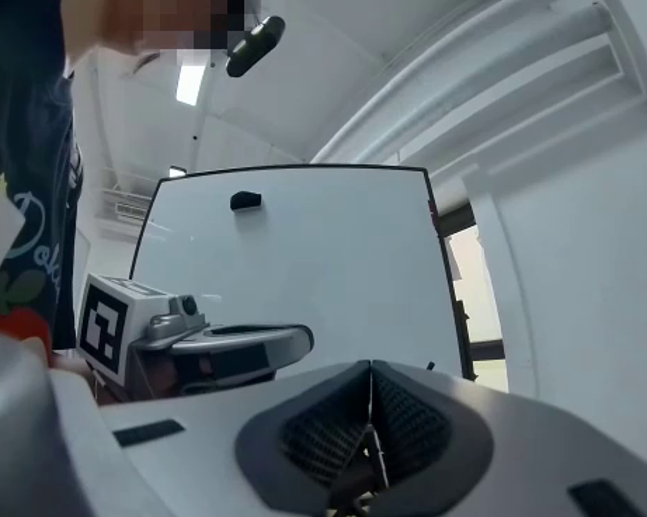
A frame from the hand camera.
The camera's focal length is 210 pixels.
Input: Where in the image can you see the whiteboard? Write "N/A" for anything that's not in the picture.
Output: <299, 252>
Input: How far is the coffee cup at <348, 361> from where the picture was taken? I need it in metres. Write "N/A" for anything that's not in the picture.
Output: N/A
